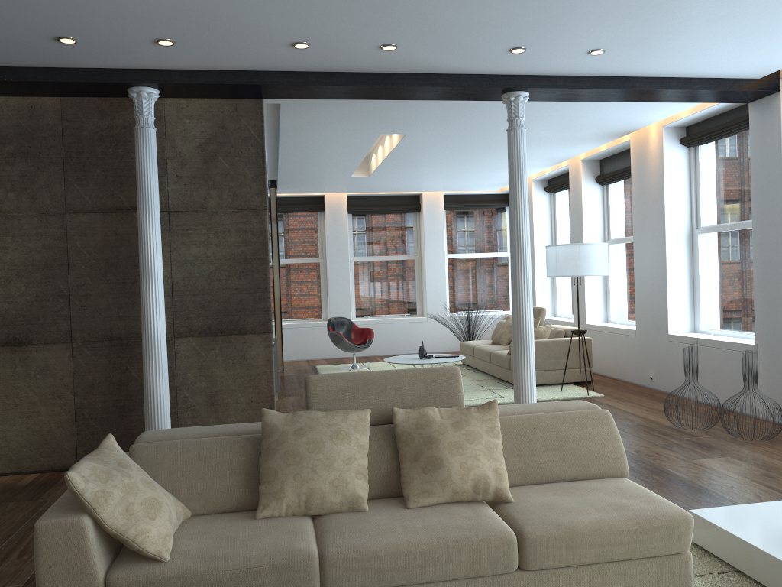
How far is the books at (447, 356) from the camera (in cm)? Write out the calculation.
Edge pixels: (432, 356), (462, 356)
Physical size ≈ 37.3 cm
Size in the image = 462 − 432 = 30 px
Focal length ≈ 680 px
Depth = focal length × physical size ÷ size in the image = 680 × 37.3 ÷ 30 = 845.5 cm
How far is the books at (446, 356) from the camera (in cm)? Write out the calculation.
Edge pixels: (433, 356), (460, 356)
Physical size ≈ 33.5 cm
Size in the image = 460 − 433 = 27 px
Depth = focal length × physical size ÷ size in the image = 680 × 33.5 ÷ 27 = 843.7 cm
